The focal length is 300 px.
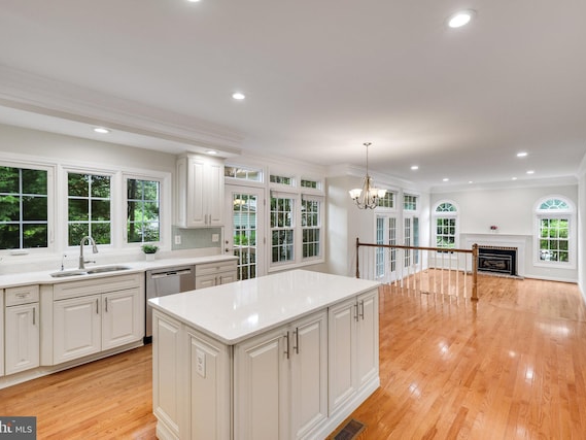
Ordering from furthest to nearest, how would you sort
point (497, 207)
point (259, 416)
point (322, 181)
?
point (497, 207) → point (322, 181) → point (259, 416)

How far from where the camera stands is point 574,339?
3.58m

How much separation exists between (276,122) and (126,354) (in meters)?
3.05

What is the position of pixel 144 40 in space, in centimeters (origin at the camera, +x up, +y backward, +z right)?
(114, -191, -95)

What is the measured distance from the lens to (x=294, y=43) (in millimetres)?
1933

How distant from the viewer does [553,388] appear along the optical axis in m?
2.55

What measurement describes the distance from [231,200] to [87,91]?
7.85 feet

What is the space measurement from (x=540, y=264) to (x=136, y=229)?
31.1ft

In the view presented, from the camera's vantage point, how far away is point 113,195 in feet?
12.2

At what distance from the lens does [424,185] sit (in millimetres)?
9205

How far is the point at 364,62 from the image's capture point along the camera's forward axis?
7.06 ft

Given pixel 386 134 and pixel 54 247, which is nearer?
pixel 54 247

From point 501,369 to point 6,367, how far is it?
450cm

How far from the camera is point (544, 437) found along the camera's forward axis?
6.55ft

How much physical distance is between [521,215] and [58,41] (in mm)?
9962

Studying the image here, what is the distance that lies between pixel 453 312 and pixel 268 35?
4.64 meters

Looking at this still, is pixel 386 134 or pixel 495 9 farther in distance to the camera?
pixel 386 134

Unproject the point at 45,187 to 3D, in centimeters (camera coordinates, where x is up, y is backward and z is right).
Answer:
(35, -322, -265)

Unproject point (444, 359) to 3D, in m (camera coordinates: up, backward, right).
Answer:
(-1.45, -3.12, 1.58)

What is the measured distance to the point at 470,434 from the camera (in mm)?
2029

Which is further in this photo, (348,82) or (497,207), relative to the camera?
(497,207)

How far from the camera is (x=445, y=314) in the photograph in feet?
14.9

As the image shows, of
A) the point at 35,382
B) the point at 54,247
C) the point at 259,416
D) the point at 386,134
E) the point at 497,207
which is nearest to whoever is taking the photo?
the point at 259,416
